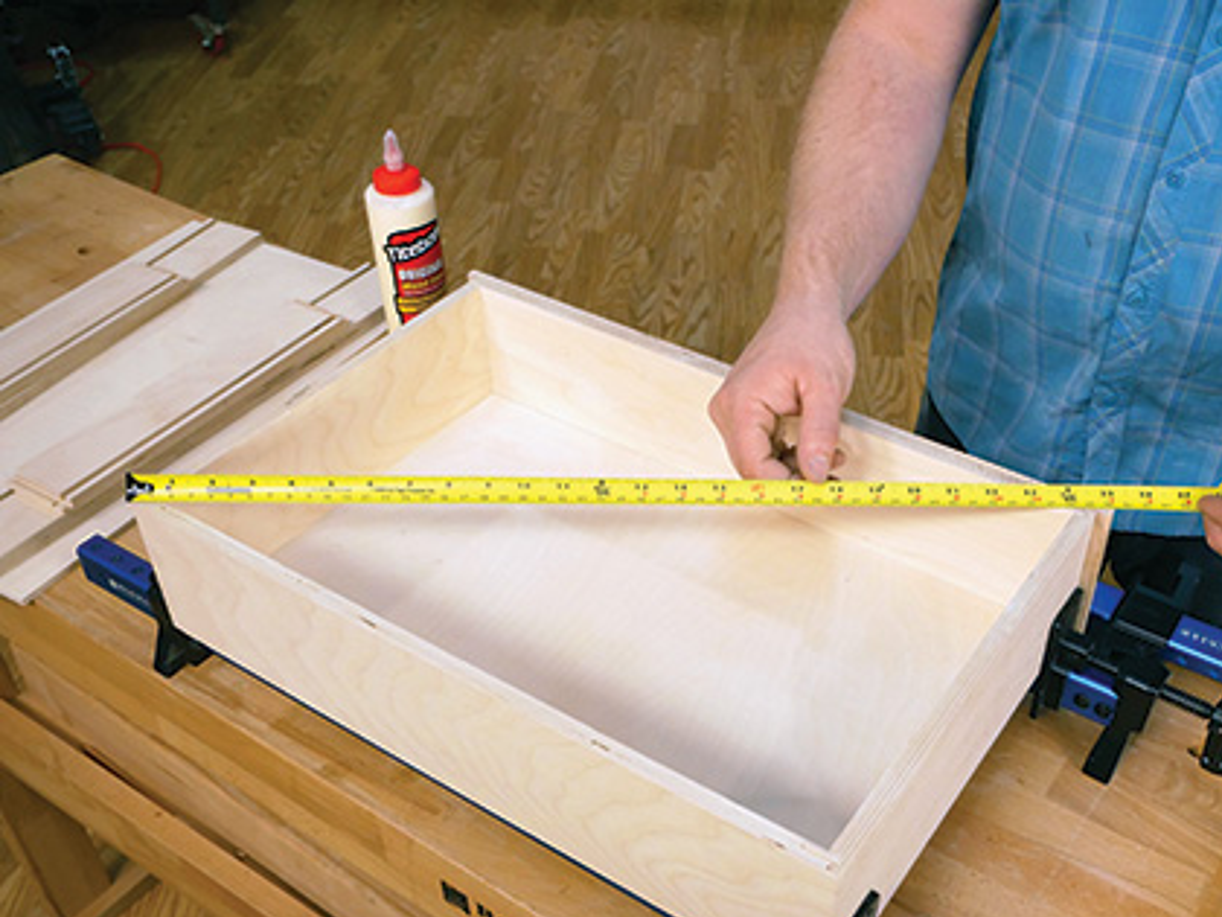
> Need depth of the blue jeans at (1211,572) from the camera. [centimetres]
138.9 centimetres
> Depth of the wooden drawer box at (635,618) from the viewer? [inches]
47.9 inches
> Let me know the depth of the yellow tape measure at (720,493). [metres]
1.224 metres
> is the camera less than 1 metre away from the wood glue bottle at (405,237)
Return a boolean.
false
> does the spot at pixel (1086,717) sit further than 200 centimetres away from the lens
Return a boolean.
false
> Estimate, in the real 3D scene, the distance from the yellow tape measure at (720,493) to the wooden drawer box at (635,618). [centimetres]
9.7 centimetres
